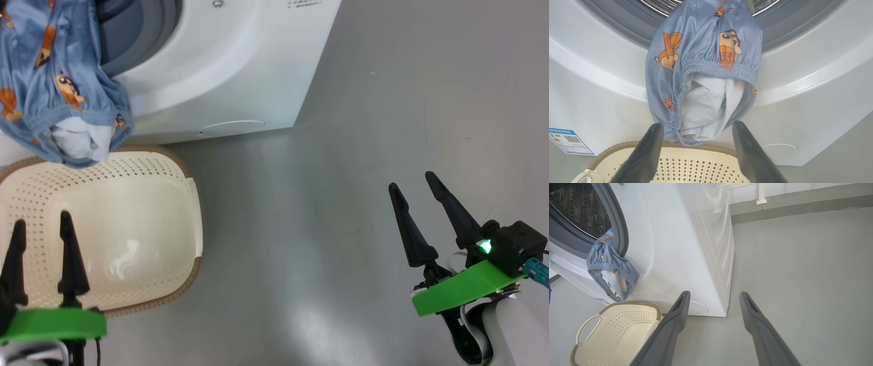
<question>What distance is the small blue label at (566, 140) from the camera at? (Unit: metres) Return JSON.</question>
<answer>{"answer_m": 0.34}</answer>
<question>Give me the depth of the spot at (828, 39). (Unit: metres) Return JSON.</question>
<answer>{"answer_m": 0.21}</answer>
<question>camera to the spot at (672, 116) longer than camera to the spot at (583, 130)? Return JSON.</question>
<answer>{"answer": false}</answer>
<question>Judging by depth only, is the spot at (634, 118) nearer to the viewer than the spot at (709, 84)? Return JSON.</question>
<answer>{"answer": false}</answer>
<question>closer one? the spot at (681, 167) / the spot at (714, 107)
Return JSON.</question>
<answer>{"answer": "spot at (714, 107)"}</answer>
<question>distance from the small blue label at (566, 140) to the spot at (672, 116)? (Unit: metres) Return JSON.</question>
<answer>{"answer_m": 0.28}</answer>
